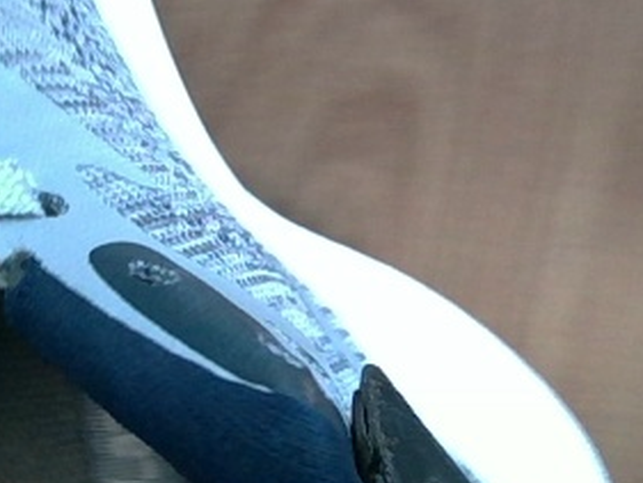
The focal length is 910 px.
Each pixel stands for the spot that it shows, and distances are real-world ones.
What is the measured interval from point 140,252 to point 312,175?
12.3cm

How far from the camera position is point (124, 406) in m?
0.073

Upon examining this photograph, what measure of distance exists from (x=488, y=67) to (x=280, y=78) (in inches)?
1.89

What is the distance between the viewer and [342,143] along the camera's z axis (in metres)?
0.205

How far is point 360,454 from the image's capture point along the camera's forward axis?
82 millimetres

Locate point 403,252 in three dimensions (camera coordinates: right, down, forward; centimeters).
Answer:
(1.8, 0.2, 21.1)

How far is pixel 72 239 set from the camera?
79 millimetres

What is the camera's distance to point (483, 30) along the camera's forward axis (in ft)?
0.681

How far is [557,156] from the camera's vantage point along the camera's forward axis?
0.215m

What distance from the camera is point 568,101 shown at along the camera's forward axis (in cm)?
21.4

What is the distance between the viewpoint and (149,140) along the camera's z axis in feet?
0.380

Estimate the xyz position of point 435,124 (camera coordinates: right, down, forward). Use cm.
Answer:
(2.6, -2.7, 20.8)

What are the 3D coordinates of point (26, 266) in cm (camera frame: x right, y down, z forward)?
(-2.5, 0.2, 7.4)

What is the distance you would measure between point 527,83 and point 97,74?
0.118 m

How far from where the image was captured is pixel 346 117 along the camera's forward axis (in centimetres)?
20.4

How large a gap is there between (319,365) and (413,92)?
0.132 metres
